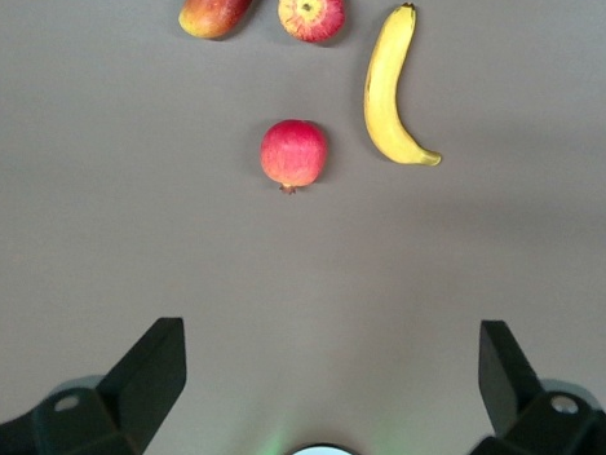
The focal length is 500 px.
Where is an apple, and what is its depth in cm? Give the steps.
Location: (310, 8)
Endpoints: (277, 9), (344, 9)
Apparent size = 344 - 277 = 67 px
True size ≈ 7.2 cm
Distance from the camera = focal length × true size / apparent size = 500 × 7.2 / 67 = 53.7 cm
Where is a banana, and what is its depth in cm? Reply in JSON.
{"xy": [390, 87], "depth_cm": 57.3}
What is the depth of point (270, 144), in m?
0.566
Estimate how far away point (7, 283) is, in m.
0.679
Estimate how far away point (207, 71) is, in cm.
61.4
